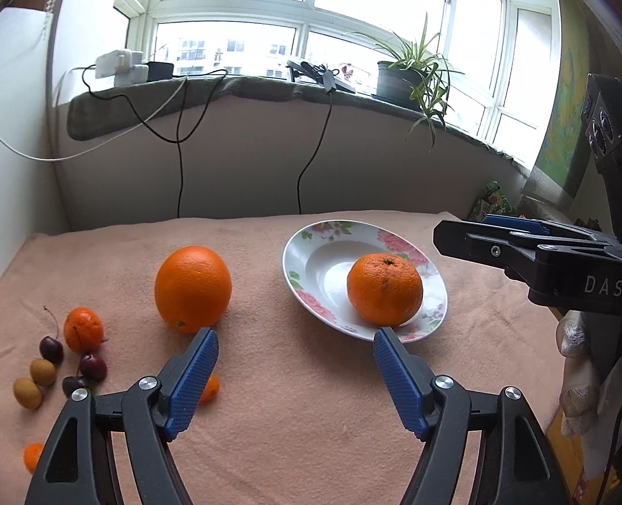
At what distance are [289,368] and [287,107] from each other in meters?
0.412

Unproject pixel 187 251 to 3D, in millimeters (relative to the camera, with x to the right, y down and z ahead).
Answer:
(-99, -2, 190)

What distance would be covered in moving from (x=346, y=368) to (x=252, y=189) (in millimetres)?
376

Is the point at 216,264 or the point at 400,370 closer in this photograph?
the point at 400,370

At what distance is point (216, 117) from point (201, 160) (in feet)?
0.260

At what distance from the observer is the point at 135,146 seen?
13.24 inches

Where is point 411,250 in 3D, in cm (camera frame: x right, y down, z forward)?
(12.5, -0.3, 30.5)

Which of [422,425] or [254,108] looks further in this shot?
[254,108]

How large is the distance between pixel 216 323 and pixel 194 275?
0.055 meters

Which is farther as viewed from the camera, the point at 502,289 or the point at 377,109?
the point at 377,109

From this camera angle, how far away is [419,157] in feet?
1.905

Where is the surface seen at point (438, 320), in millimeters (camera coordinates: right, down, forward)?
(121, 63, 217)

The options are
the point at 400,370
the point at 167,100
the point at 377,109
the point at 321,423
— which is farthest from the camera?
the point at 377,109

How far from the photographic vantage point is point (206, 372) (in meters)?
0.091

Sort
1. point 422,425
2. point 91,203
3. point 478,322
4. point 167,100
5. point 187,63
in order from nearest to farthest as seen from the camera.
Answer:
point 422,425
point 478,322
point 167,100
point 91,203
point 187,63

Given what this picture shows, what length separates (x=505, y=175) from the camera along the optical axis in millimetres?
768

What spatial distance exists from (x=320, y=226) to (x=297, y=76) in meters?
0.668

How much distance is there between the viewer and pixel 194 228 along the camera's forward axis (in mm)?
307

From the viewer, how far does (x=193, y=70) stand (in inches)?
33.80

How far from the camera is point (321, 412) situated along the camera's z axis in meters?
0.159

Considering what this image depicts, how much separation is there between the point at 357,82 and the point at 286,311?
1.232 meters

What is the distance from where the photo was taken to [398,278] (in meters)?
0.208

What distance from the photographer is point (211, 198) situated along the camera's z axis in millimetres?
447
